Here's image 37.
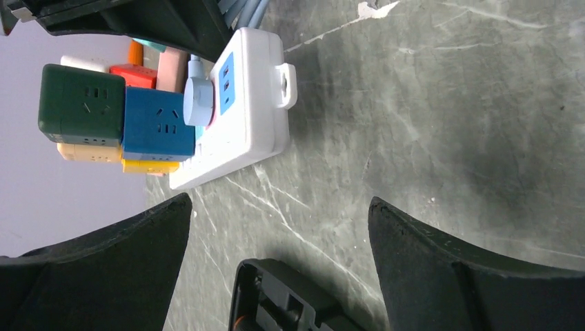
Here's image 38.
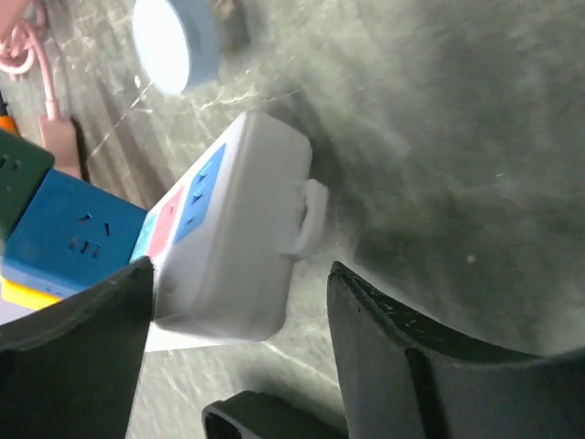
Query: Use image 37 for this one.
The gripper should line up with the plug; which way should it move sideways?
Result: Left
